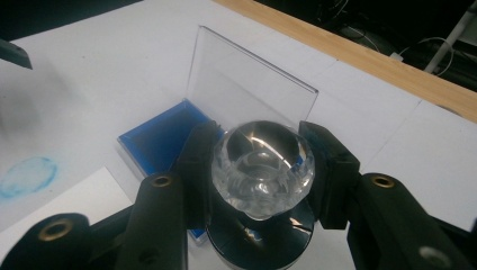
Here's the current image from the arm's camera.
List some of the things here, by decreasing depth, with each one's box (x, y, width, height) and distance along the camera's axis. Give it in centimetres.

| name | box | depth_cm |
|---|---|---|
| blue ink pad | [118, 99, 92, 145] | 23.9 |
| white paper | [0, 168, 132, 93] | 21.9 |

